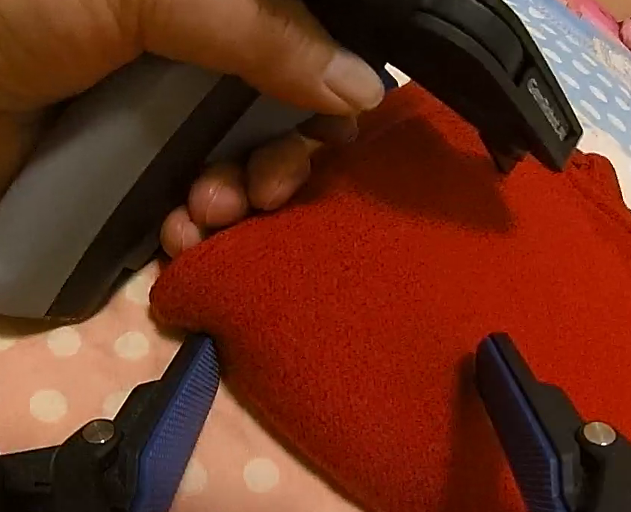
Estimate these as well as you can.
Between the spot at pixel (556, 404) and the spot at pixel (570, 67), the one more in the foreground is the spot at pixel (556, 404).
Along the camera's viewing axis, the spot at pixel (218, 313) is eleven centimetres out.
Depth comparison of the spot at pixel (605, 366) and the spot at pixel (588, 153): the farther is the spot at pixel (588, 153).
Seen from the camera, the spot at pixel (325, 204) lies at a depth of fourteen centimetres.
Measured from the camera, the spot at pixel (271, 482) is ten centimetres away.
In the real scene, the spot at pixel (271, 482) and the spot at pixel (556, 404) are separated by seven centimetres, point to point.
